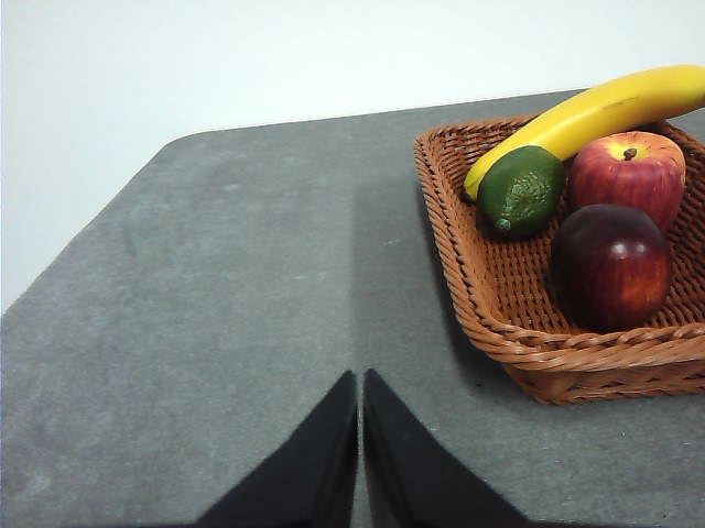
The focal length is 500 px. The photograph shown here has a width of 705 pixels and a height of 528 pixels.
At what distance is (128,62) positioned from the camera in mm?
662

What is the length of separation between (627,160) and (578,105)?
0.308 feet

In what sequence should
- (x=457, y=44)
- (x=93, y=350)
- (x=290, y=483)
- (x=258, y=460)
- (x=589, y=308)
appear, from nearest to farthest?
(x=290, y=483), (x=258, y=460), (x=589, y=308), (x=93, y=350), (x=457, y=44)

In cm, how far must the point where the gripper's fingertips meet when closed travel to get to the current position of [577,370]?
12.0

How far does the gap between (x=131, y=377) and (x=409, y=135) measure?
43.0 cm

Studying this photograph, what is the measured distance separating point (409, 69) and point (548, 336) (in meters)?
0.551

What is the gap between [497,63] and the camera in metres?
0.674

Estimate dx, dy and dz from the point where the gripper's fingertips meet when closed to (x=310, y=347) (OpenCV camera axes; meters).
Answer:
(-0.033, 0.022, 0.189)

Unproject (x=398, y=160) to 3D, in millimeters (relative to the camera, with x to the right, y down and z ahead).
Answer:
(41, -116, 550)

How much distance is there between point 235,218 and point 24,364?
0.684 feet

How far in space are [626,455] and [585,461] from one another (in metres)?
0.019

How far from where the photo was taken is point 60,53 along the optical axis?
65.4cm

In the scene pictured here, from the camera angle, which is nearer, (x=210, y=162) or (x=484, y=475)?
(x=484, y=475)

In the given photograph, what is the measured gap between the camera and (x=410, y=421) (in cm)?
9.5

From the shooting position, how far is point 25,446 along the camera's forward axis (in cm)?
27.1

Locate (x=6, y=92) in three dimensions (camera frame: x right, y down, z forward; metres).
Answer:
(-0.480, -0.233, 0.676)

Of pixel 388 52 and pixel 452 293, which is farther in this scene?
pixel 388 52

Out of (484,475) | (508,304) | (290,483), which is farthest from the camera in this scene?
(508,304)

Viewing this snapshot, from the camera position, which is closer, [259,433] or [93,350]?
[259,433]

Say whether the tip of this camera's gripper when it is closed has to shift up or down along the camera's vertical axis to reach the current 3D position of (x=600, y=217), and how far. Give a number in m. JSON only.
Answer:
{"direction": "up", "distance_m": 0.055}

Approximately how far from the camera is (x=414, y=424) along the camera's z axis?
94 mm

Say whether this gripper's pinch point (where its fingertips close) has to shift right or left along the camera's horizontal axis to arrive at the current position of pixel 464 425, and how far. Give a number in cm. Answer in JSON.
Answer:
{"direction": "right", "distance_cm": 5.1}

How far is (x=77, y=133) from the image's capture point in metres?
0.710

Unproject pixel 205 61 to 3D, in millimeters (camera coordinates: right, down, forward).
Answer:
(-205, -269, 662)

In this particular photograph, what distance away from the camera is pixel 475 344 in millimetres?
217

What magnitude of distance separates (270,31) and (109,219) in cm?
32.1

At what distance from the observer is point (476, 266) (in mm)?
283
